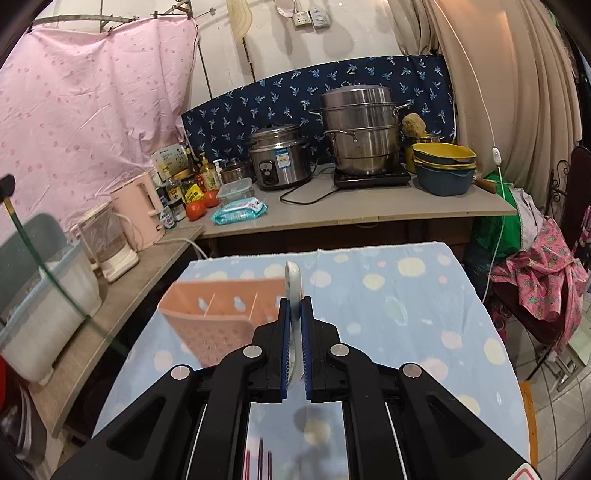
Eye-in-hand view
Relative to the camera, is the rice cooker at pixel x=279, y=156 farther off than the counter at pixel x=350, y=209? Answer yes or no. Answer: yes
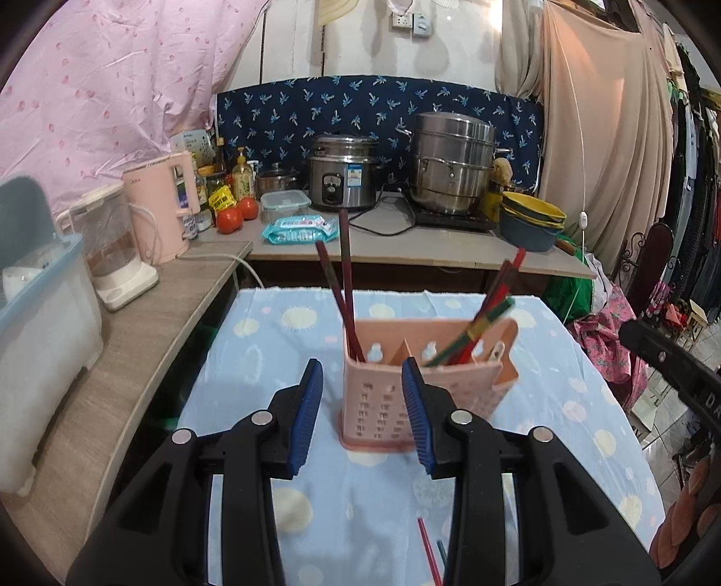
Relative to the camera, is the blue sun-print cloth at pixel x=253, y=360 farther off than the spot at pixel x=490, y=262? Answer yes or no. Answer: no
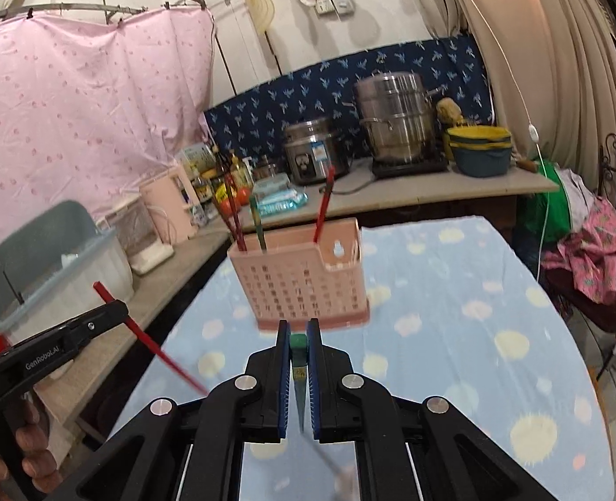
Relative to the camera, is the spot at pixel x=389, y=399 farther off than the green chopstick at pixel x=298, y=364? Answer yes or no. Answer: no
